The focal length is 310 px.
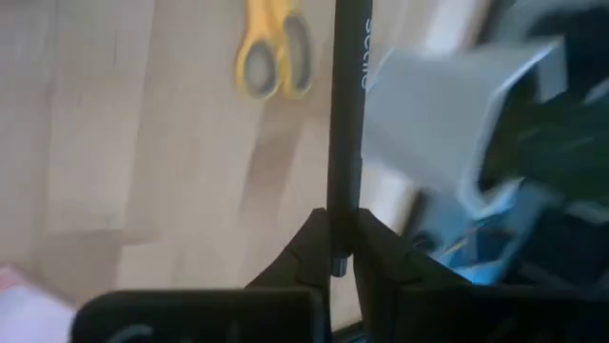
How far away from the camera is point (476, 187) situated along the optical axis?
240 mm

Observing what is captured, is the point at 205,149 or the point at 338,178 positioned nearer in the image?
the point at 338,178

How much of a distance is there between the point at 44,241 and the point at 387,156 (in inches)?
11.27

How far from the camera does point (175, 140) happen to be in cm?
23.1

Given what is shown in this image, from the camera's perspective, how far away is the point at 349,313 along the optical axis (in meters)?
0.49

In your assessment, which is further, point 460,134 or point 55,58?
point 460,134

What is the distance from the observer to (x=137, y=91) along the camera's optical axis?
0.670ft

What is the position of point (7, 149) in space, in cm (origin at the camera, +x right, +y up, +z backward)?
(-17.2, 1.3, -17.7)

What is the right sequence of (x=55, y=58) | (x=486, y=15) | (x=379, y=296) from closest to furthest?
(x=379, y=296), (x=55, y=58), (x=486, y=15)

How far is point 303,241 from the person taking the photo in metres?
0.07

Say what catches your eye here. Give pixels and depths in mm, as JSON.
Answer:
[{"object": "black pen", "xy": [346, 105], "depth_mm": 84}, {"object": "yellow-handled scissors", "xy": [273, 50], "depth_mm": 245}]

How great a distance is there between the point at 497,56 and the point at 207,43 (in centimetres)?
21.1

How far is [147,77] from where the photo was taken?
0.672 ft

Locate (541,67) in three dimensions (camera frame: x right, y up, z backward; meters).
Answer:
(0.180, 0.079, -0.230)

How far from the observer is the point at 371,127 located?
302 mm

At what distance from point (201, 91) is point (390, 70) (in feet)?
0.57

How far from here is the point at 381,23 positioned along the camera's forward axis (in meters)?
0.30

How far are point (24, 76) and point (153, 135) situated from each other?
7.5 cm
